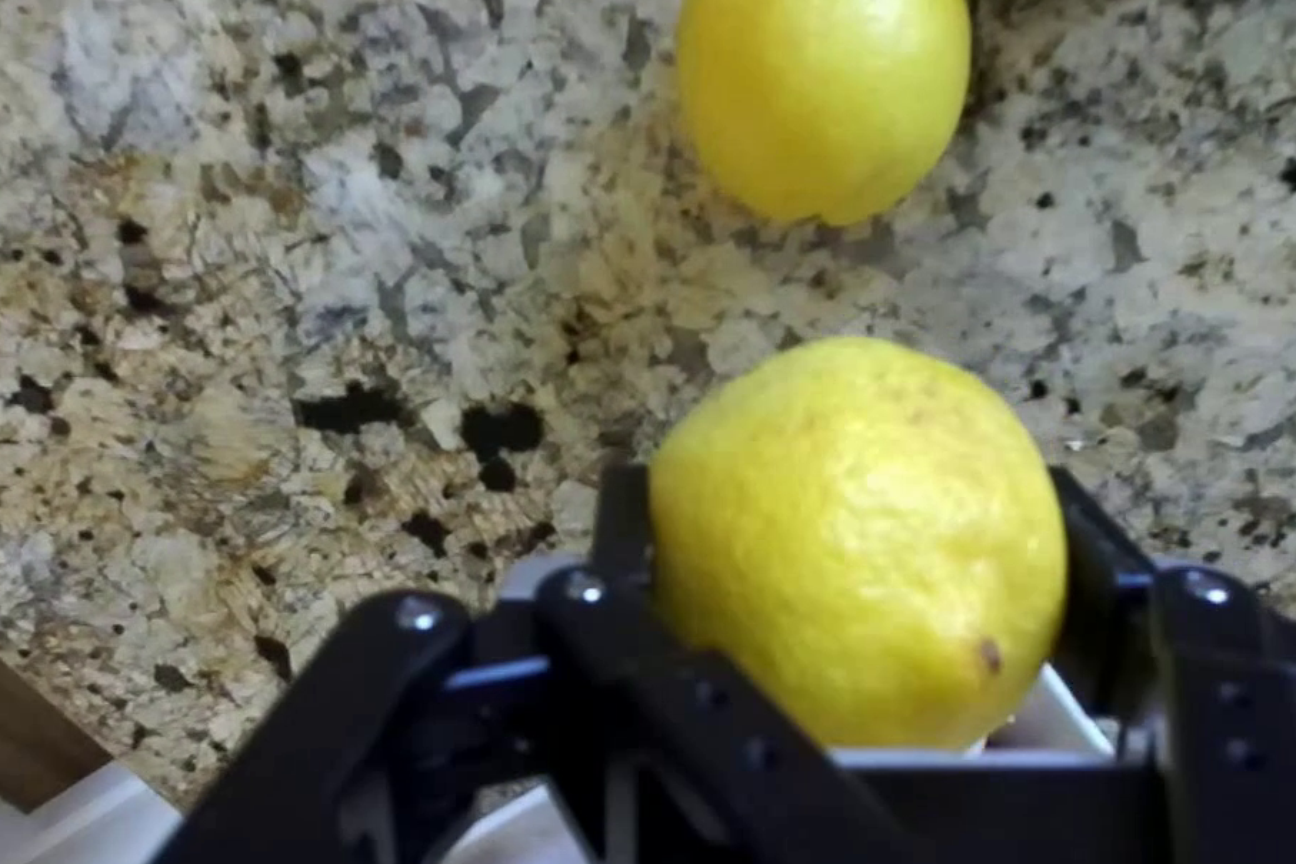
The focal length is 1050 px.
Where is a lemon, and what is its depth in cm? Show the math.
Pixel: (826, 9)
Edges: (679, 74), (968, 74)
Span in the image = 968 - 679 = 289 px
Physical span ≈ 5.5 cm
Distance from the camera = focal length · physical span / span in the image = 1050 · 5.5 / 289 = 20.0 cm
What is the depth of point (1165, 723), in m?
0.094
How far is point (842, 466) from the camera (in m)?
0.136
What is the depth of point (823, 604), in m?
0.130
